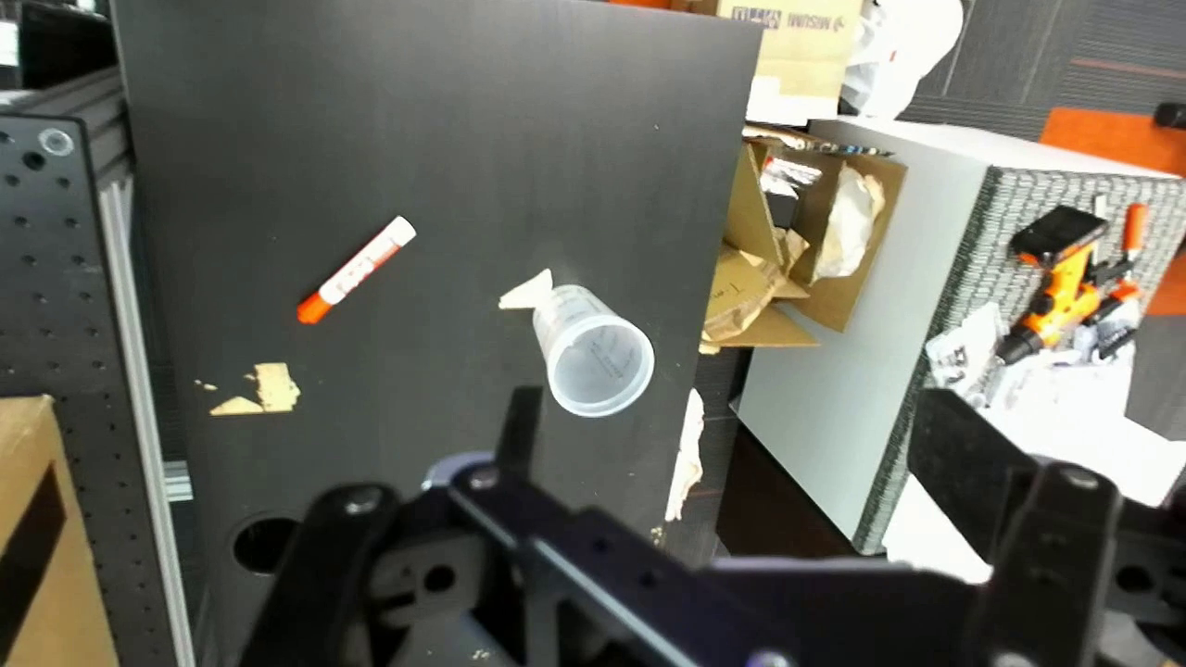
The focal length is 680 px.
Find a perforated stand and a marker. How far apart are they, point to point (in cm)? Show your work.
Perforated stand: pixel (71, 341), depth ≈ 45.6 cm
Marker: pixel (397, 232), depth ≈ 58.3 cm
Offset in the image plane ≈ 20.2 cm
Depth offset = 58.3 - 45.6 = 12.7 cm
Total distance = √(offset in the image plane² + depth offset²) = √(20.2² + 12.7²) = 23.9 cm
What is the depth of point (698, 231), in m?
0.682
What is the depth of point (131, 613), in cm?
56.3
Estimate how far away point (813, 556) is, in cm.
144.8
